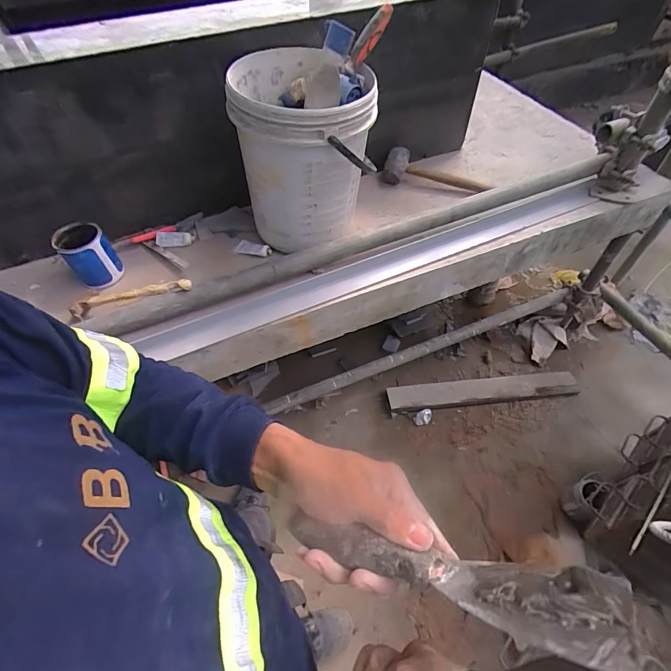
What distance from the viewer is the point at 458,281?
100.7cm

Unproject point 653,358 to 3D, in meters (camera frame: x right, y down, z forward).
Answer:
(1.303, 0.095, 1.576)

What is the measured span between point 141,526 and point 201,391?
0.133 meters

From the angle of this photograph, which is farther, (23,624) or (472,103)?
(472,103)

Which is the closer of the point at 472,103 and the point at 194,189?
the point at 194,189

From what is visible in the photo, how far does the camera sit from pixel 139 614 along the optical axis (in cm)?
20.8

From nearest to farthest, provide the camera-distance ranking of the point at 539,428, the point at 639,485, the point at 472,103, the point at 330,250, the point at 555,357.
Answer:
the point at 330,250, the point at 639,485, the point at 472,103, the point at 539,428, the point at 555,357

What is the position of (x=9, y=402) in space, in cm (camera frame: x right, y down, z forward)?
(-17.7, 3.7, 20.9)

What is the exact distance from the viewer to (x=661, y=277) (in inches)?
67.89

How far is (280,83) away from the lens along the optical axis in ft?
2.987

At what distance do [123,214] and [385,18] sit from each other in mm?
826

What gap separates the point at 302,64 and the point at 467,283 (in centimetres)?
65.7

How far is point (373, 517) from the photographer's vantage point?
9.74 inches

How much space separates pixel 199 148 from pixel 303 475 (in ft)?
2.991

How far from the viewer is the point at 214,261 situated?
0.978 m

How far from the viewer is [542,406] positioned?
151.6 centimetres

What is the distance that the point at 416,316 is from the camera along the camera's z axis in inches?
69.09

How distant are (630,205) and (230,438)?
1.220 meters

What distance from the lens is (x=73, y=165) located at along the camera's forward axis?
3.213ft

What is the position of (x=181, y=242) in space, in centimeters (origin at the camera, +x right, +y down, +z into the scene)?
(-41.1, -24.9, 102.7)

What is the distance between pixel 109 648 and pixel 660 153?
1572 millimetres

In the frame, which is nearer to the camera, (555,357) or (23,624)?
(23,624)

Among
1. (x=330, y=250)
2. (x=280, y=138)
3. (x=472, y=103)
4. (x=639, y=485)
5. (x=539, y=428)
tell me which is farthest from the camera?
(x=539, y=428)
